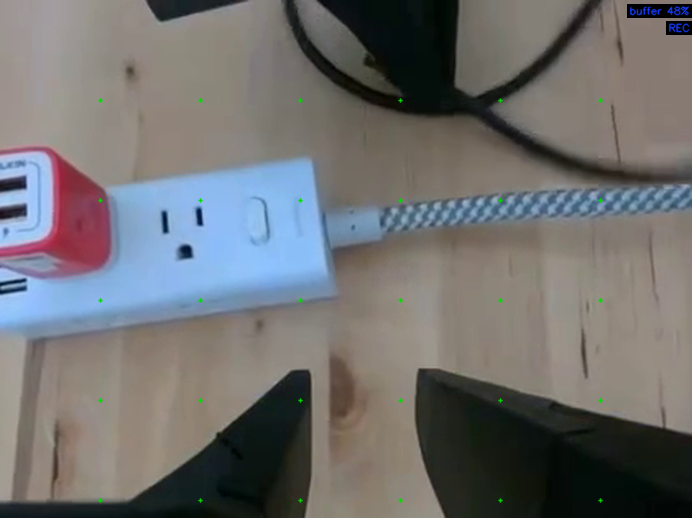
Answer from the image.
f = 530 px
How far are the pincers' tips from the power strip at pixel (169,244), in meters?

0.11

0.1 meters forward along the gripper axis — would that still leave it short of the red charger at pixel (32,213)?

No

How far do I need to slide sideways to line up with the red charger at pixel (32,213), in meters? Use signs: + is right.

-0.09

